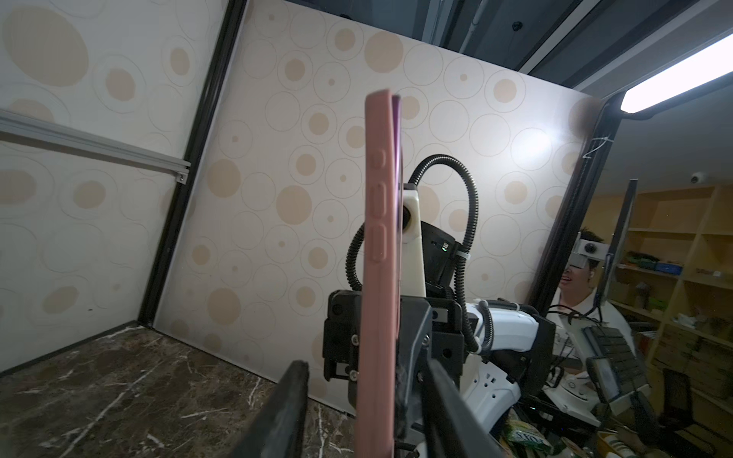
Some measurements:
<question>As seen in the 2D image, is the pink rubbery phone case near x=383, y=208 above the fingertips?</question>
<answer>yes</answer>
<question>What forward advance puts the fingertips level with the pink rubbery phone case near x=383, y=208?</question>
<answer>1.2 centimeters</answer>
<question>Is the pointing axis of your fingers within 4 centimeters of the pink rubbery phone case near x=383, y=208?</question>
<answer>no</answer>
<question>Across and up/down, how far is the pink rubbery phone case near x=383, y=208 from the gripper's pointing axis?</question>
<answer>0.7 centimeters to the right; 5.7 centimeters up</answer>
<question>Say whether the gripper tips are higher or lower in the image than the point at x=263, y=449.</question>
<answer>higher</answer>
